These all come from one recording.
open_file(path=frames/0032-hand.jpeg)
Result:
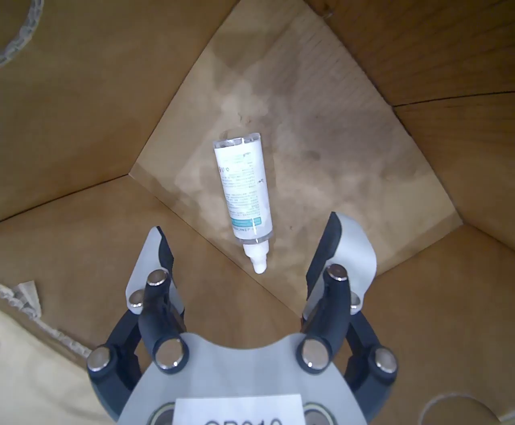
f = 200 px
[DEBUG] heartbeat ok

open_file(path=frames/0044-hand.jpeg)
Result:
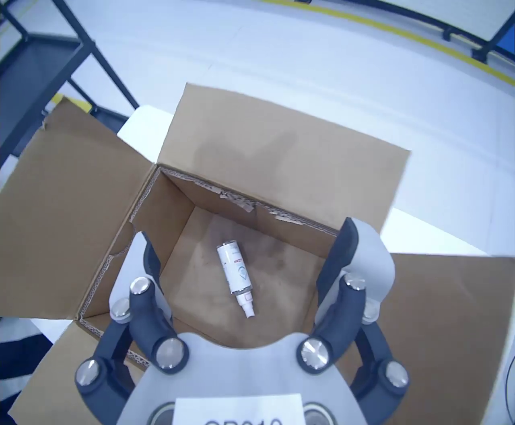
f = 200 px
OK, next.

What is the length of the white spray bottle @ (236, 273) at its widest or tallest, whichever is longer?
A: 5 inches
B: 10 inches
A
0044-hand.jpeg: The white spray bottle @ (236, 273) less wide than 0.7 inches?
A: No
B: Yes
A
